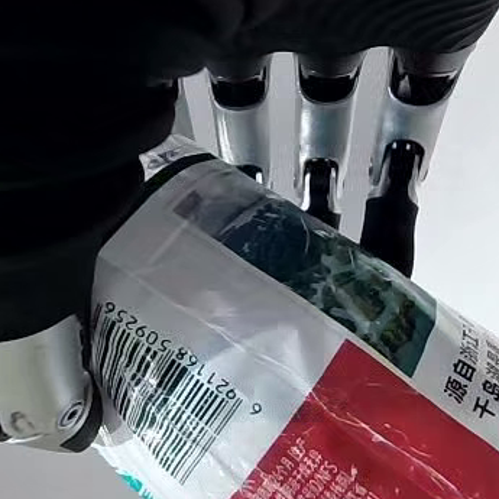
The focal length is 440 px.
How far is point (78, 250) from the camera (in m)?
0.062
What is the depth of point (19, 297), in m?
0.062
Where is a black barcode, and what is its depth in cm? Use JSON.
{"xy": [167, 404], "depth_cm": 7.9}
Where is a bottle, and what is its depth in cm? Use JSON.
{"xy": [346, 440], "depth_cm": 7.3}
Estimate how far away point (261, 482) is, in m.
0.074
